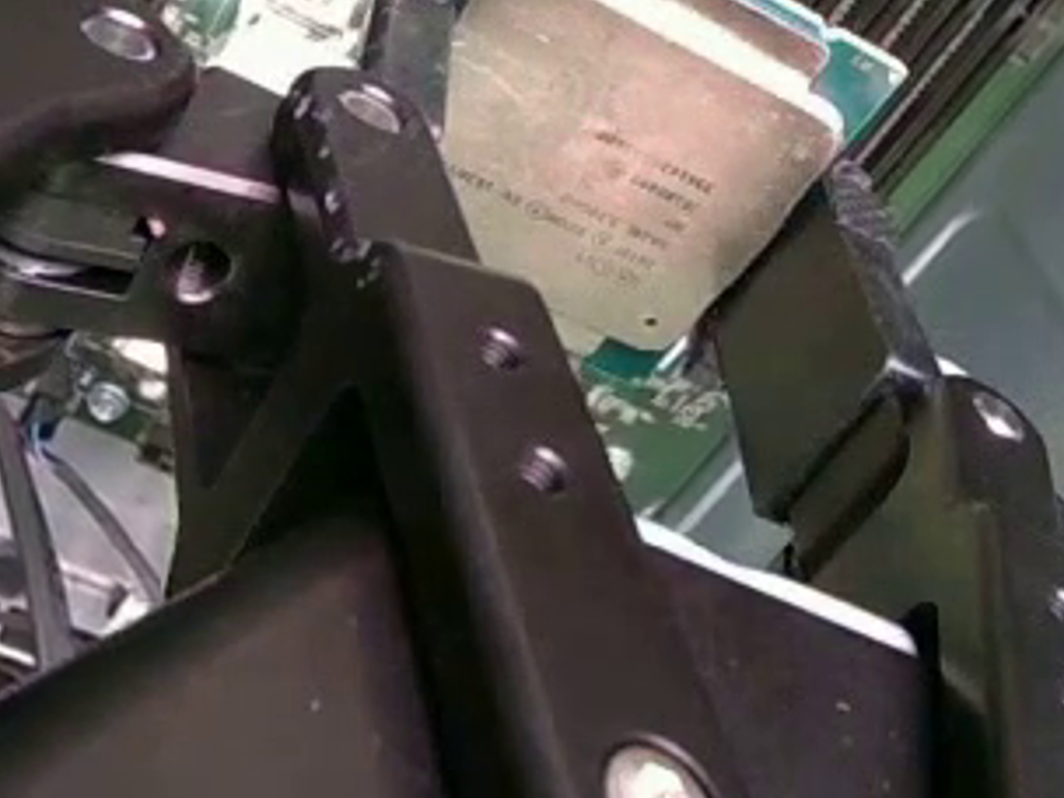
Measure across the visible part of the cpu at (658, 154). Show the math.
Physical span ≈ 4.2 cm
Endpoints: (452, 35), (779, 224)
Span in the image = √((779 - 452)² + (224 - 35)²) = 378 px
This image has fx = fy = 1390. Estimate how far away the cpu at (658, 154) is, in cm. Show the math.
Distance from the camera = focal length · physical span / span in the image = 1390 · 4.2 / 378 = 15.4 cm
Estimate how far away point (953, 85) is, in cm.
23.4
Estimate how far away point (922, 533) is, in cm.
11.0
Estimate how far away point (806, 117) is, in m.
0.145
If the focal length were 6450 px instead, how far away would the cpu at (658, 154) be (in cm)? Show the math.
Distance from the camera = focal length · physical span / span in the image = 6450 · 4.2 / 378 = 71.7 cm
